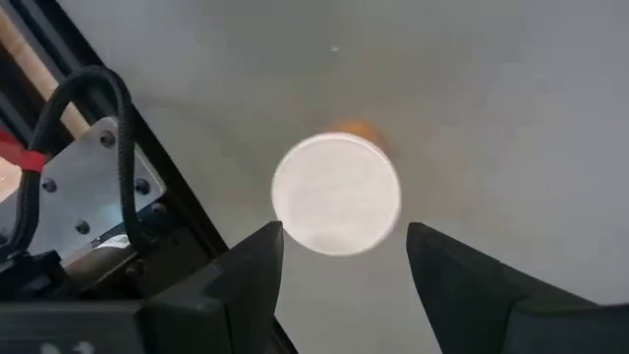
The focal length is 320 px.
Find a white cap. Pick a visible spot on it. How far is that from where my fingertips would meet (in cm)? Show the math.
Where the fingertips would meet: pixel (346, 235), depth ≈ 11.0 cm
White cap: pixel (335, 190), depth ≈ 10.7 cm
Ahead = object depth - fingertip depth = 10.7 - 11.0 = -0.3 cm
Right of the fingertips ≈ -0.4 cm
Down from the fingertips ≈ -1.6 cm
Straight-line distance = sqrt(ahead^2 + right^2 + down^2) = sqrt((-0.3)^2 + (-0.4)^2 + (-1.6)^2) = 1.7 cm
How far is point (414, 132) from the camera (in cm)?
16.0
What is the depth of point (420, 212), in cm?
17.2
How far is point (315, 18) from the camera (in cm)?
15.0
